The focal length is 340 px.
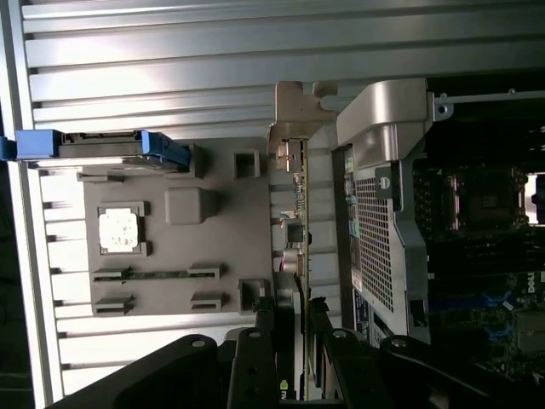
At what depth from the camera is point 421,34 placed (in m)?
0.40

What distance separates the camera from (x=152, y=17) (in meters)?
0.40

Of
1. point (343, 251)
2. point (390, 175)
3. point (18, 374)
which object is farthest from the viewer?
point (18, 374)

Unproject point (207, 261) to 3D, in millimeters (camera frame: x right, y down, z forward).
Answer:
(-77, 63, 401)

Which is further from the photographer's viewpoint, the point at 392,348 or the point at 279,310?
the point at 279,310

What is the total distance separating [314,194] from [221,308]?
0.17 m

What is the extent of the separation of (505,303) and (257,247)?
303 millimetres

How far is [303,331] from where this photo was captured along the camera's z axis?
0.14 meters

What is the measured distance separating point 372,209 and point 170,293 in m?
0.26

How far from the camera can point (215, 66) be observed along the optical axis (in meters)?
0.40

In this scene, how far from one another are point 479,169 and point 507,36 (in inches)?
6.63

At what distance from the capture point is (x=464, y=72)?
15.78 inches

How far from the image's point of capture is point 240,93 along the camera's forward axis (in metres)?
0.40

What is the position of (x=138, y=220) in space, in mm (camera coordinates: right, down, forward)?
(-153, 13, 385)

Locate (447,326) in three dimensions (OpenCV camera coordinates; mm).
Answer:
(210, 141, 396)

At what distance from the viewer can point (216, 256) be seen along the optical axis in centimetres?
40.1

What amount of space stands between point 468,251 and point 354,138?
0.694 ft

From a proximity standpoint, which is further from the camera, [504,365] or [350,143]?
[504,365]

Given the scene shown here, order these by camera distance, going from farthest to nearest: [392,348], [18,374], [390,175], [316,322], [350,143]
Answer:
1. [18,374]
2. [350,143]
3. [390,175]
4. [316,322]
5. [392,348]

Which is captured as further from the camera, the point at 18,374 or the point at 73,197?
the point at 18,374

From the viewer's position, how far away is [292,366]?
0.14 metres

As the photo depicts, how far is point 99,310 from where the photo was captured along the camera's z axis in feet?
1.24

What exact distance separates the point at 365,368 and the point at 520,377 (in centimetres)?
45.2
